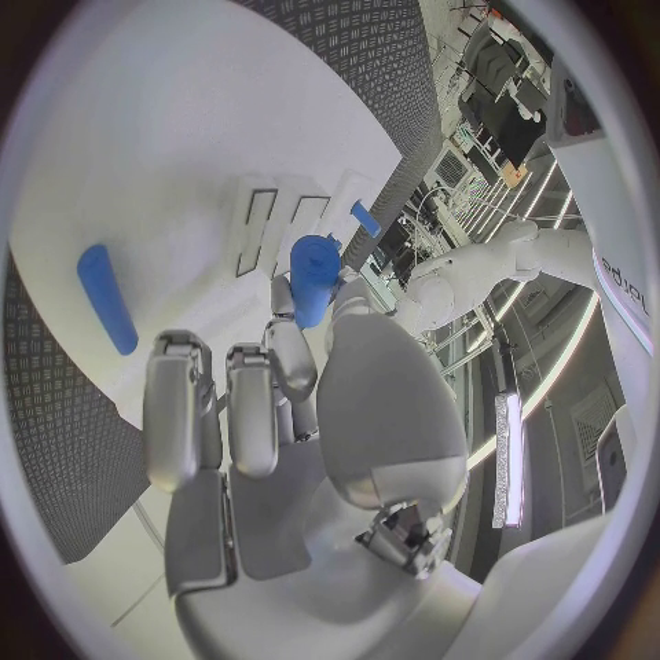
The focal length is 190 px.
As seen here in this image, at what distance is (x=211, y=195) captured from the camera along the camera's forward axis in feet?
0.271

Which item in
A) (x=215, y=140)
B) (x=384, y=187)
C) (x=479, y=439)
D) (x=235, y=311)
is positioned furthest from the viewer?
(x=479, y=439)

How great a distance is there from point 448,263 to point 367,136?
293 mm

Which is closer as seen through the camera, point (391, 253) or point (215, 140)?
point (215, 140)

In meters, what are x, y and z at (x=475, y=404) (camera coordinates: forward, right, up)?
(1.950, 2.058, -0.825)

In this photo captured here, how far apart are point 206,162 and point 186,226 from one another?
0.031m

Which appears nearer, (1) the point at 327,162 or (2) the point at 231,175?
(2) the point at 231,175

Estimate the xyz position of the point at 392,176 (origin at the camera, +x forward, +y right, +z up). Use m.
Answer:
(0.288, 0.128, 0.229)

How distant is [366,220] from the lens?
0.231 meters

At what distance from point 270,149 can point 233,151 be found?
0.085ft

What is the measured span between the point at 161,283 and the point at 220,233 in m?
0.047

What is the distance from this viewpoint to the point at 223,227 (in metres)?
0.105

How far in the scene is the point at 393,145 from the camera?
0.202 m

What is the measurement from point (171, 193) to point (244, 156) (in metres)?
0.043

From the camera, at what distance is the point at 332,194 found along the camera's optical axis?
7.03 inches

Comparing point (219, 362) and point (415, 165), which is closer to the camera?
point (219, 362)

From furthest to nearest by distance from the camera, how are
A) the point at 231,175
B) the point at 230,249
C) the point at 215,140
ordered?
the point at 230,249 → the point at 231,175 → the point at 215,140

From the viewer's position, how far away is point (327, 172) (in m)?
0.148

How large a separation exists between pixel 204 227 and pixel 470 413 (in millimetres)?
2791

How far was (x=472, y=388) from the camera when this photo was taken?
2.019 metres

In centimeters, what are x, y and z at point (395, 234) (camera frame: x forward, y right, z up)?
(162.5, 68.8, 73.5)

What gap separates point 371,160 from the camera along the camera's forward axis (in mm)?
188

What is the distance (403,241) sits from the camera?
5.290 ft
